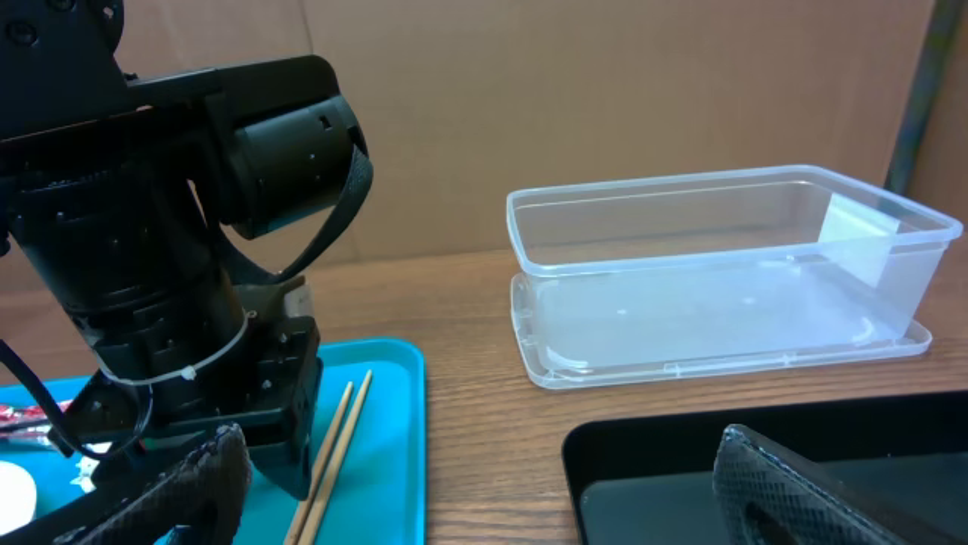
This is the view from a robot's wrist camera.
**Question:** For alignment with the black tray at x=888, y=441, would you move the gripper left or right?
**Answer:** right

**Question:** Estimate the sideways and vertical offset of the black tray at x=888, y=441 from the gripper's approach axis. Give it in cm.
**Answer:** right by 24.8 cm and down by 14.6 cm

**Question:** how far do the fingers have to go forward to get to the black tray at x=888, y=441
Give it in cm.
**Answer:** 15.6 cm

